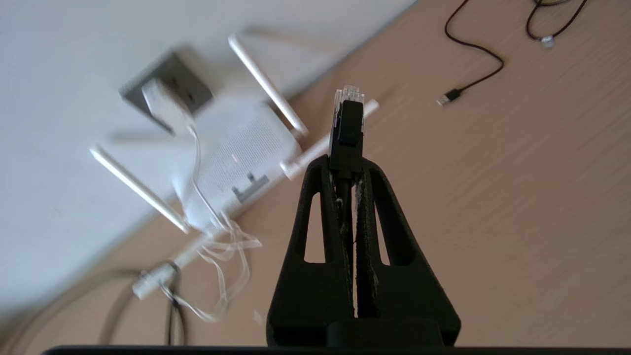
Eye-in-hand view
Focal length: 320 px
(1) which is deeper the surface at (143, 207) or the white adapter seen at (159, 101)
Solution: The surface at (143, 207).
(2) Could you check which is nearer to the camera, the dark grey wall socket seen at (190, 78) or the router seen at (231, 158)?
Solution: The dark grey wall socket.
(3) Which one is more in the foreground, the surface at (568, 307) or the surface at (152, 253)?
Solution: The surface at (568, 307).
(4) The surface at (304, 156) — depth in meters? A rough figure will do.
Solution: 0.49 m.
(5) please estimate depth for the surface at (563, 111)
(Unit: meters) A rough figure will do.
Solution: 0.40 m.
(6) Please report the distance between the lens and the surface at (58, 136). (Unit: meters) A rough figure will do.
Solution: 0.39 m.
